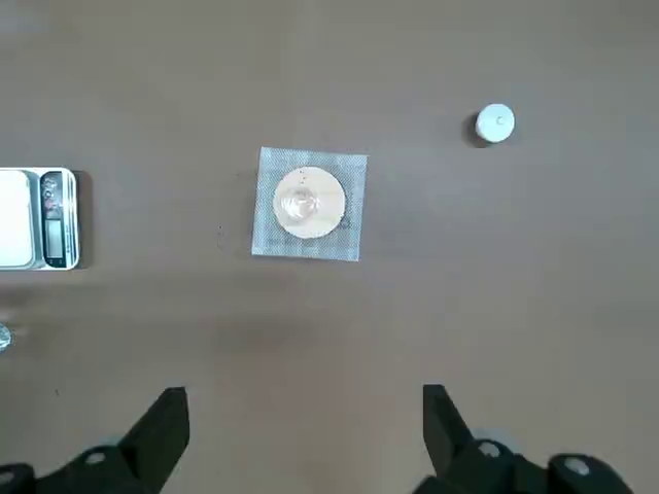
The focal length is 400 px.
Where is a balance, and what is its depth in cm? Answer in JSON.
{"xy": [39, 239], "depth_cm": 57.0}
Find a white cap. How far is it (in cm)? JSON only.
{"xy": [495, 122], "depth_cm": 54.7}
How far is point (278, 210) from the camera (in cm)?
45.7
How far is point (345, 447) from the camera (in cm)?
61.9
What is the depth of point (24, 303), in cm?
60.4
